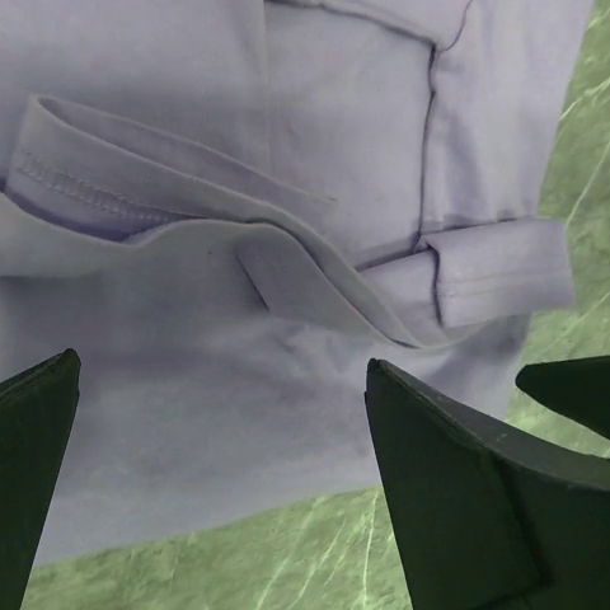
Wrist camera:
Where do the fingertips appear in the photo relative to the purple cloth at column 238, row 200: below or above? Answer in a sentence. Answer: The fingertips appear below the purple cloth at column 238, row 200 in the photo.
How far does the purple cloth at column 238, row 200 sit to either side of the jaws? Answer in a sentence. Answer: The left-right offset of the purple cloth with respect to the end effector is 0.004 m right.
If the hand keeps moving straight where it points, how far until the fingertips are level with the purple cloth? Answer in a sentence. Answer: Along where the gripper points, the separation between its tips and the purple cloth is 0.045 m.
